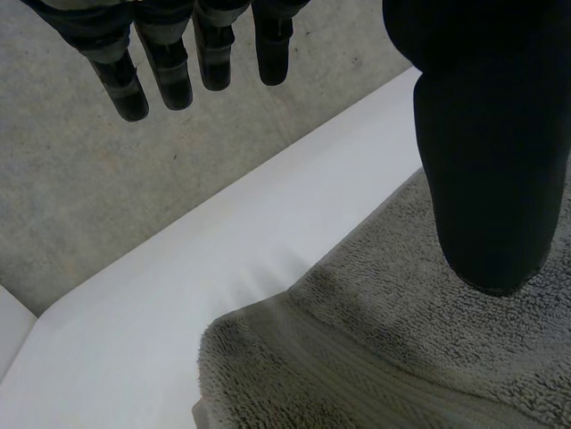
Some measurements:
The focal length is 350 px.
Q: How far would I have to move to get from the spot at pixel (94, 368) to the spot at pixel (379, 115) in a straight line?
[1] 867mm
[2] 1306mm
[3] 576mm
[4] 383mm
A: [3]
Q: Work out how far the spot at pixel (344, 156) is from the camera's viewpoint.
[1] 1113mm
[2] 566mm
[3] 2192mm
[4] 4314mm
A: [2]
Q: Estimate the camera's range to the spot at pixel (174, 256).
[1] 531mm
[2] 816mm
A: [1]
Q: Please compute the straight-line distance between the spot at pixel (288, 230) and the spot at pixel (156, 289).
[1] 197mm
[2] 94mm
A: [1]
Q: Estimate how far from the lens the spot at pixel (288, 230) is.
[1] 685mm
[2] 461mm
[3] 311mm
A: [2]
Q: I'd like the distance from the camera to the spot at pixel (80, 288).
[1] 610mm
[2] 897mm
A: [1]
